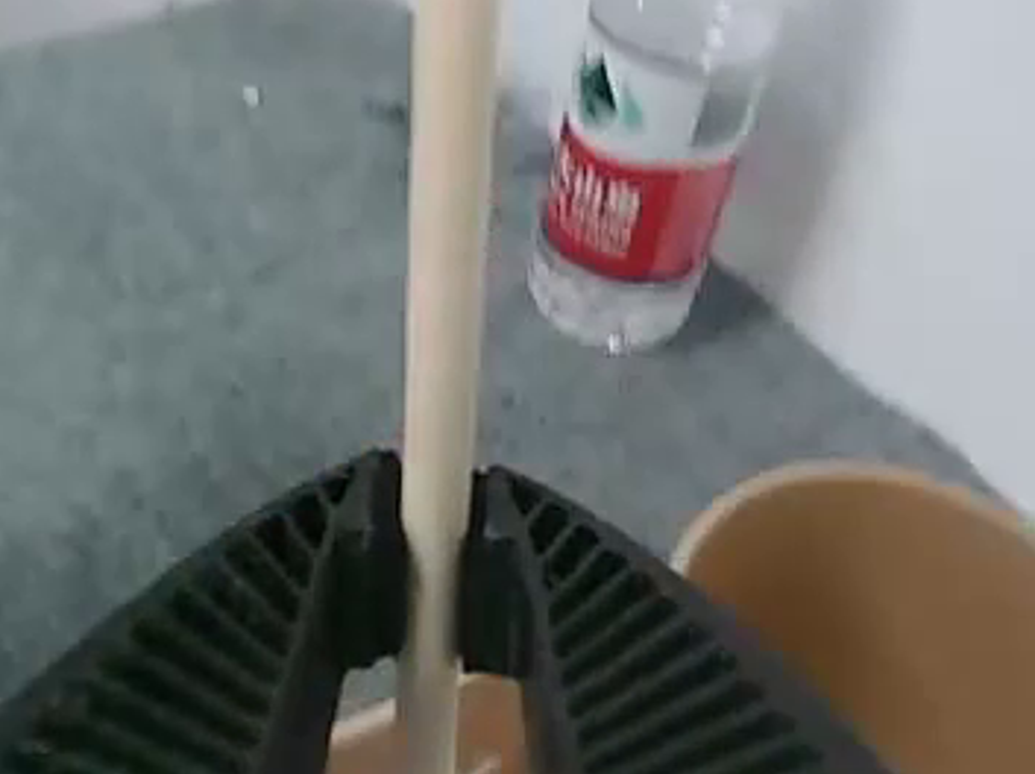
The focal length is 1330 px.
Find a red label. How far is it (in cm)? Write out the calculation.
Location: (628, 221)
Edges: (548, 190), (714, 226)
Size in pixels = √((714 − 548)² + (226 − 190)²) = 170 px
Real size ≈ 5.7 cm
Depth = focal length × real size ÷ size in pixels = 1330 × 5.7 ÷ 170 = 44.6 cm
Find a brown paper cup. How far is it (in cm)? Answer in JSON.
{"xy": [901, 611], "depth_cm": 22.0}
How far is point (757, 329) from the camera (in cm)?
48.8
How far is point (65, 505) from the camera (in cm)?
39.7
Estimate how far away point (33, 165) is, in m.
0.51
